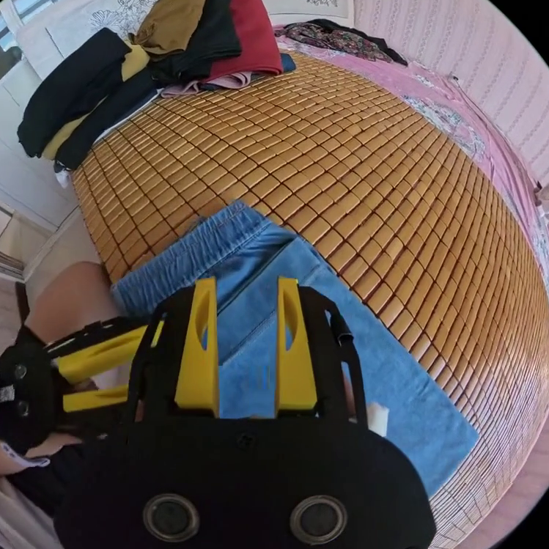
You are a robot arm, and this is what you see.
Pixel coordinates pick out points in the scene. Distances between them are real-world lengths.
> Could you work out the distance between point (240, 341) and point (322, 381)? Roughly is fine.
roughly 0.16 m
> What's the difference between how far point (208, 172) is and how far point (240, 341) is from the camera? Roughly is fine.
Looks like 0.09 m.
> I want the one farther from the camera, point (322, 381) or point (96, 181).
Point (96, 181) is more distant.
> What's the depth to point (177, 117)? Roughly is fine.
The depth is 0.35 m.
> Tell me the distance from the camera to point (177, 275). Roughly is fine.
Its depth is about 0.22 m.
> the depth at point (404, 347)? Roughly is fine.
Depth: 0.24 m.
> Straight-line distance, point (96, 181) to point (404, 347)? Roughly is fine.
The distance is about 0.61 m.
> Estimate the true distance between point (208, 172) and point (177, 117). Roughly is fine.
Around 0.22 m.
